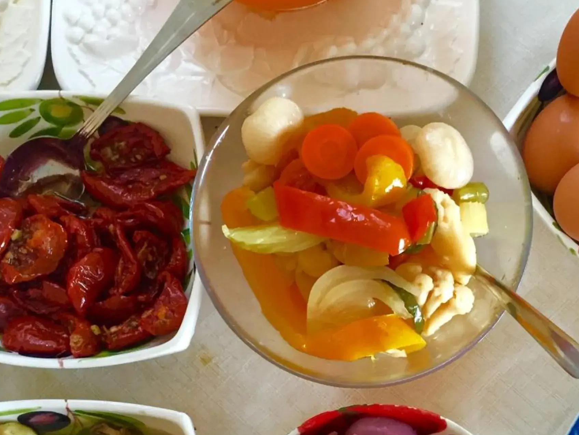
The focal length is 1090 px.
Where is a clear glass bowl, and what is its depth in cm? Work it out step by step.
Position in the image: (407, 109)
Opposite edges: (214, 302), (502, 127)
Apparent span = √((502 - 214)² + (302 - 127)²) = 337 px
Physical span ≈ 17.0 cm
Depth = focal length · physical span / apparent span = 1090 · 17.0 / 337 = 55.0 cm
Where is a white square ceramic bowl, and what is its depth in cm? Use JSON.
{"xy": [3, 137], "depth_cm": 59.1}
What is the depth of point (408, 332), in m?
0.52
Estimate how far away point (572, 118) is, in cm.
56.5
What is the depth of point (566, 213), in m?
0.55
